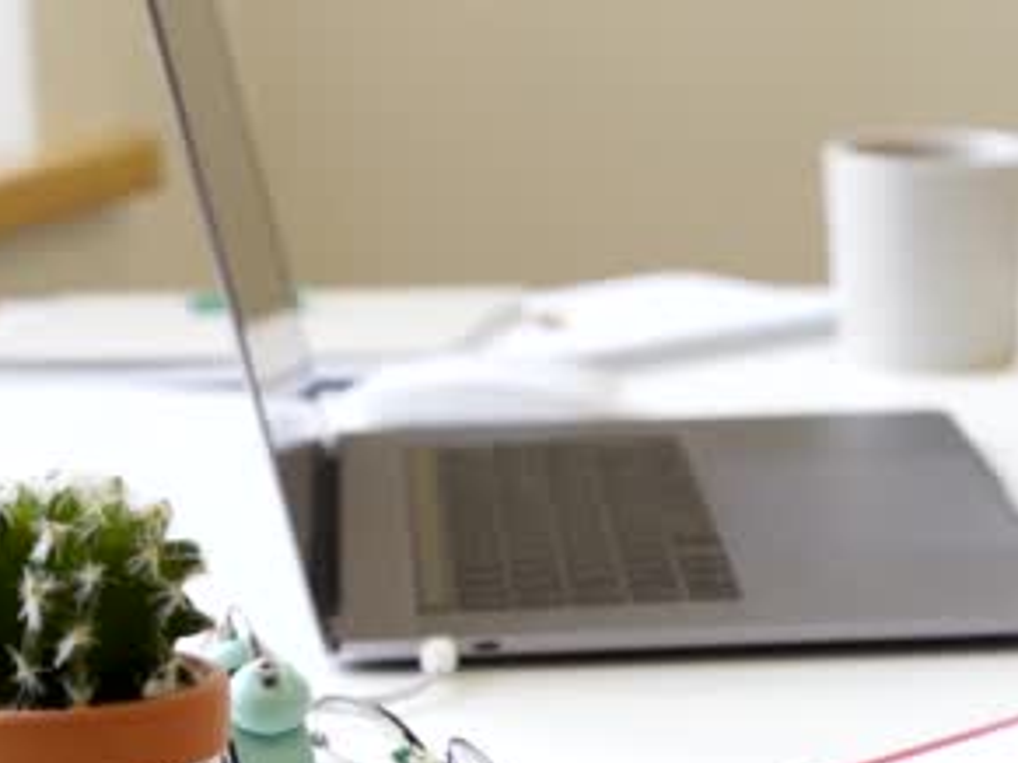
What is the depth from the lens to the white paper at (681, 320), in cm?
217.4
